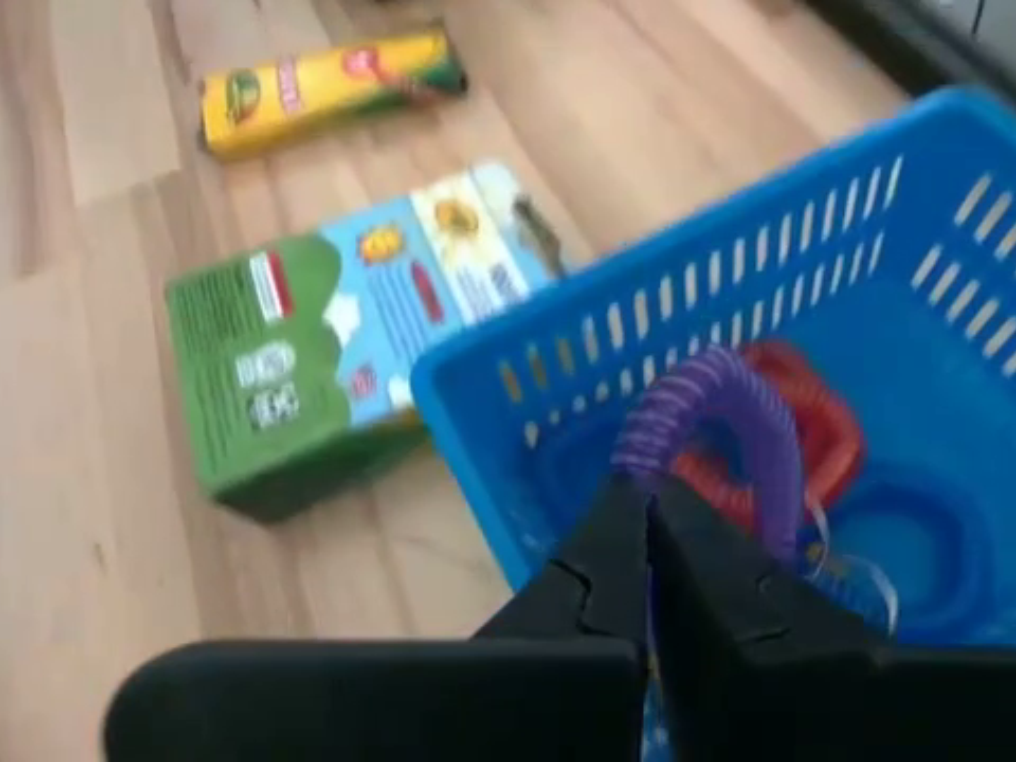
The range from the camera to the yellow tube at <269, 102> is 25 centimetres.
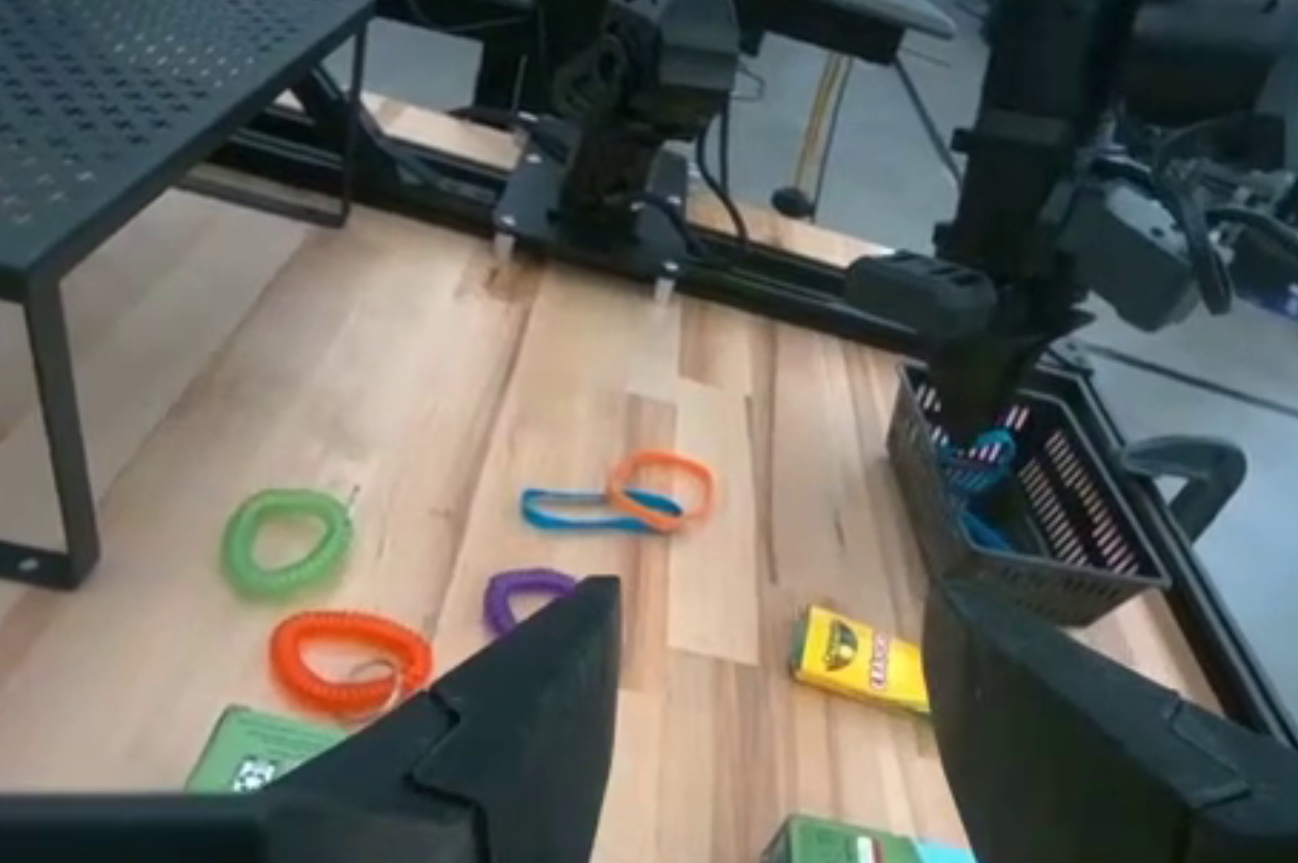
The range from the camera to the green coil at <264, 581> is 35 centimetres.
